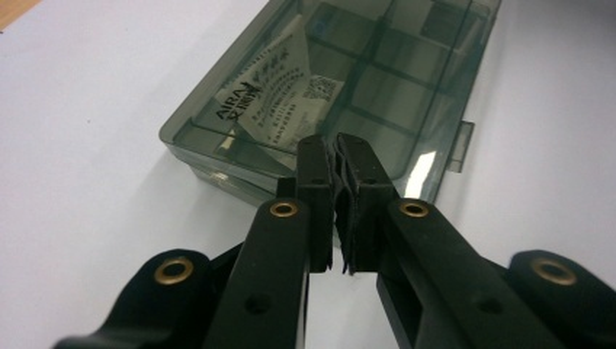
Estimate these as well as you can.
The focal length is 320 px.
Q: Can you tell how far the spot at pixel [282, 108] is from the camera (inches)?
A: 8.1in.
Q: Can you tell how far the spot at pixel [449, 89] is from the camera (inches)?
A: 9.5in.
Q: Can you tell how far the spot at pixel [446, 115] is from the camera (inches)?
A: 7.4in.
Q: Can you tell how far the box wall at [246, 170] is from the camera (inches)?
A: 5.9in.
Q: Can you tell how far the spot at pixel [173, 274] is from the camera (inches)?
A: 2.4in.
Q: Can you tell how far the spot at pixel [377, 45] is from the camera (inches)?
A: 10.0in.
